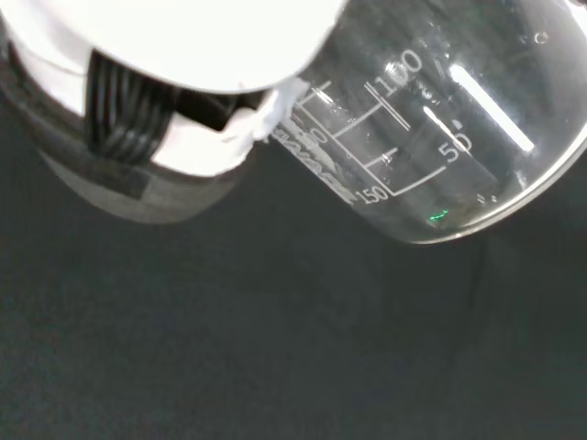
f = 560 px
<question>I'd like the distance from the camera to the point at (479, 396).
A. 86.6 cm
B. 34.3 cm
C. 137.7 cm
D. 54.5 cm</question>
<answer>B</answer>
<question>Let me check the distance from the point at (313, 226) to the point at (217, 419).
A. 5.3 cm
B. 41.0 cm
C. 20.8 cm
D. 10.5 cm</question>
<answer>D</answer>
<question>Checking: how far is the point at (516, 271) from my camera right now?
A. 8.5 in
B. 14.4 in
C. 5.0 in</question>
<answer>B</answer>
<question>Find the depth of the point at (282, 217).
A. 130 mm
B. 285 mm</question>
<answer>B</answer>
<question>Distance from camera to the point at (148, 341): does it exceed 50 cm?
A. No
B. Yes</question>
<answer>A</answer>
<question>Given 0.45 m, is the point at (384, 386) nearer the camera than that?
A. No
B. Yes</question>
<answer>B</answer>
